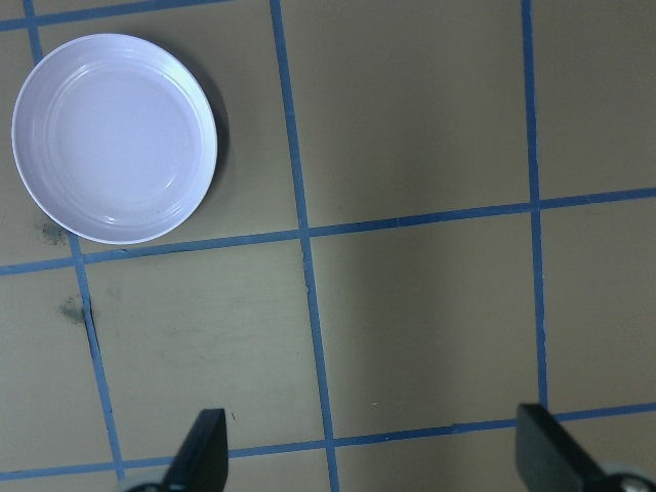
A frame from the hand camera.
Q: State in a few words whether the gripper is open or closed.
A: Open
Q: Is the separation between the lavender plate at (114, 138) and the camera under 10 inches? Reply YES or NO.
A: NO
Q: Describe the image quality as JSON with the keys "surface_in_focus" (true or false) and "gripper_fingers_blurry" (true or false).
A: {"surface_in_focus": true, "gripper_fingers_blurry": true}
Q: Range to the surface at (2, 330)? Round it.
A: 20 inches
Q: Estimate the distance that separates the surface at (273, 295) and the surface at (447, 45). Round it.
A: 12 inches
Q: What's the distance between the lavender plate at (114, 138) and the surface at (451, 238)? Round it.
A: 14 inches
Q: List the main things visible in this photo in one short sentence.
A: A pale round dish, a tan surface marked with a grid of blue lines, and two dark gripper fingers are visible.
